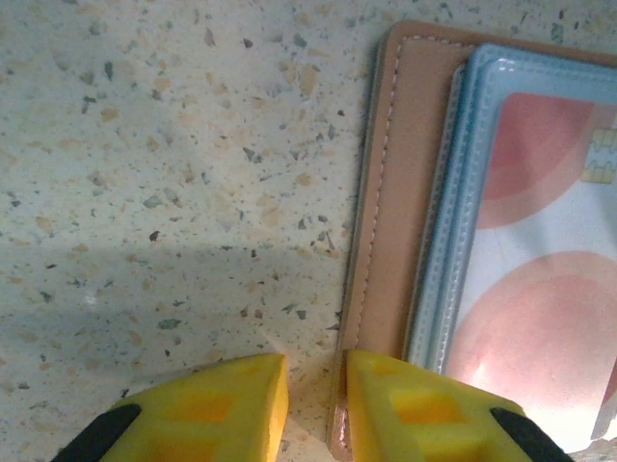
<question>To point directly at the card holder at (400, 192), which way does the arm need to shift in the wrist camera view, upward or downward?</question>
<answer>Up</answer>
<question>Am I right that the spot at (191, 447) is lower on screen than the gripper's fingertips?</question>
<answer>Yes</answer>
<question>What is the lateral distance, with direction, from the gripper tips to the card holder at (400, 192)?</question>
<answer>Right 19 millimeters</answer>
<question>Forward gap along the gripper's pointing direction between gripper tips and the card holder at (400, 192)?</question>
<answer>10 millimeters</answer>
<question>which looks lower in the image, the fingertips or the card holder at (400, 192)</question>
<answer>The fingertips</answer>
